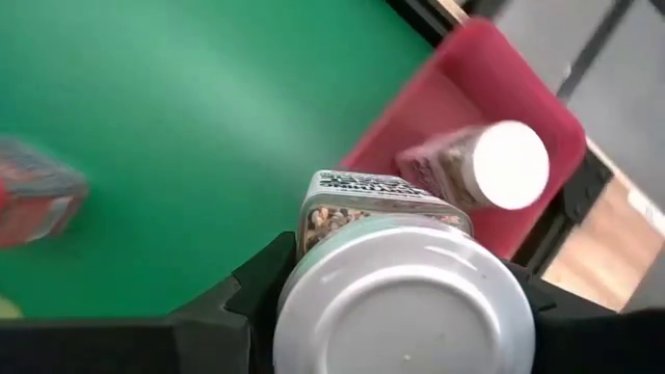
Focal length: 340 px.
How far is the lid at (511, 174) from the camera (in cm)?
17.0
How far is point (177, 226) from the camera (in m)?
0.243
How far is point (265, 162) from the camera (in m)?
0.254
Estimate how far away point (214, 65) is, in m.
0.247
